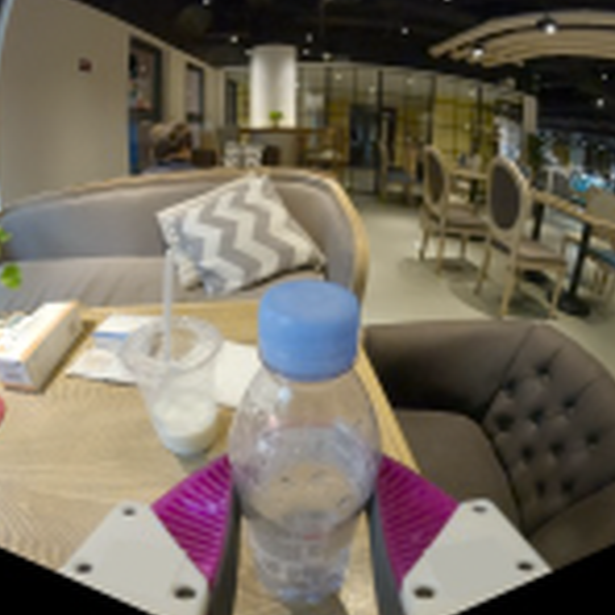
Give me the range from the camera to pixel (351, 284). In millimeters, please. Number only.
1041
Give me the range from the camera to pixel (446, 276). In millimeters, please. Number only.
2761
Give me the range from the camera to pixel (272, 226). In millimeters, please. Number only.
1206
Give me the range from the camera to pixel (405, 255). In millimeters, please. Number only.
3213
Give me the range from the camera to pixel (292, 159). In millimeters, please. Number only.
4551
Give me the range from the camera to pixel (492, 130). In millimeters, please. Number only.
5423
